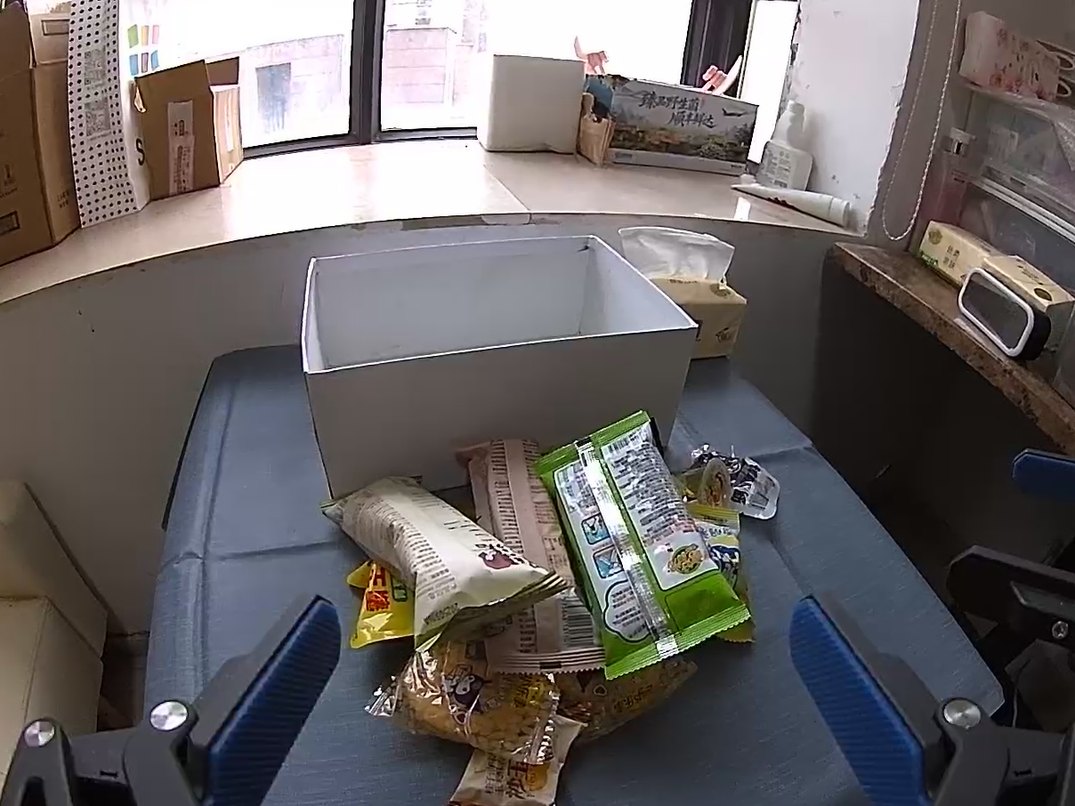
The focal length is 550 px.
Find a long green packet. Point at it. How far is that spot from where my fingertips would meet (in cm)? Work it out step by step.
Where the fingertips would meet: at (568, 581), depth ≈ 13.1 cm
Long green packet: at (655, 587), depth ≈ 27.6 cm
Ahead = object depth − fingertip depth = 27.6 − 13.1 = 14.5 cm
Right of the fingertips ≈ 4.5 cm
Down from the fingertips ≈ 4.2 cm
Distance = √(ahead² + right² + down²) = √(14.5² + 4.5² + 4.2²) = 15.8 cm
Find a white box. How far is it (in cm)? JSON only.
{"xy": [526, 363], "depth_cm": 36.9}
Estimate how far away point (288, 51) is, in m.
0.745
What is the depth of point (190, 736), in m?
0.060
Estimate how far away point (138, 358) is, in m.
0.486
